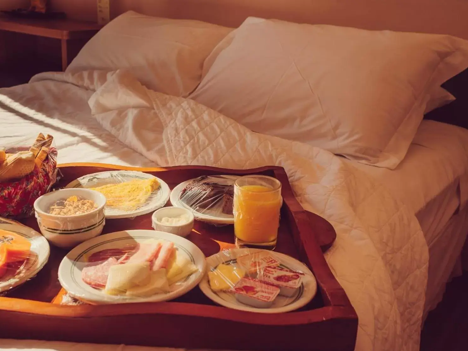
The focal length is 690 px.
The range from the camera to the white pillow at (152, 50) is 194.5 centimeters.
A ruler laid along the plate with scrambled eggs at (126, 192) would read about 17.4 centimeters.
The camera is separated from the plate with scrambled eggs at (126, 192) by 116.1 centimeters.
From the white ceramic plate at (34, 267) to the white pillow at (152, 50) it is 114.6 centimeters.
